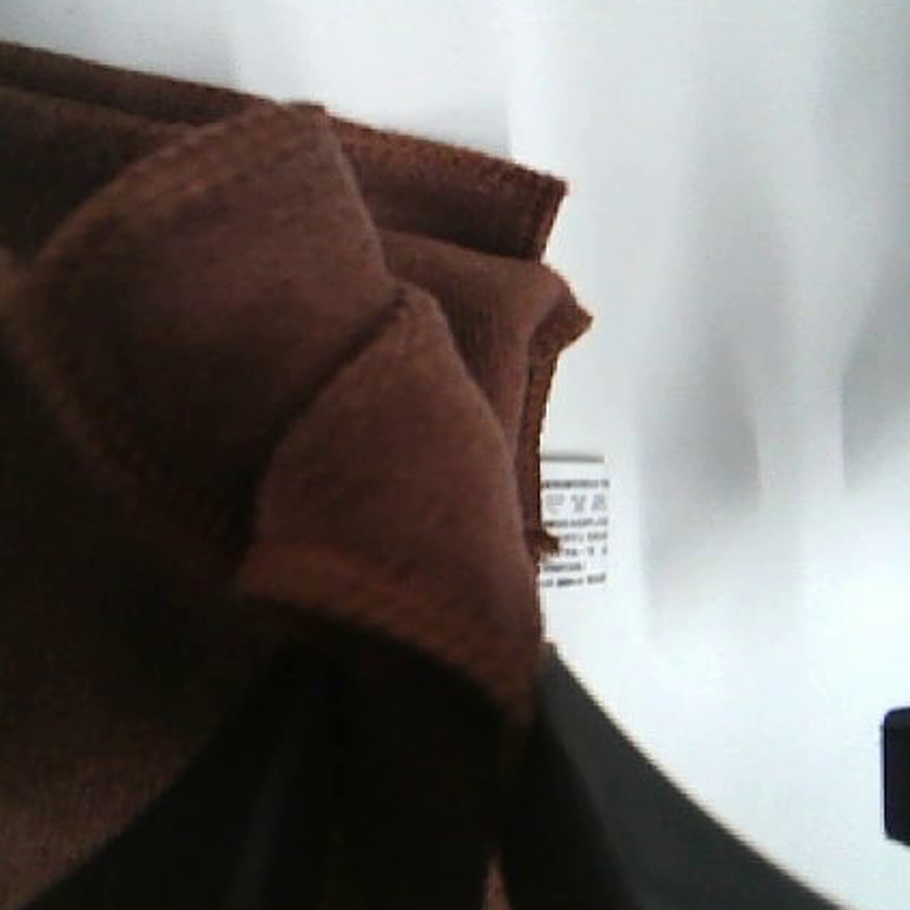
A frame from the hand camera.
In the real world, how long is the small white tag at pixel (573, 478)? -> ~26 mm
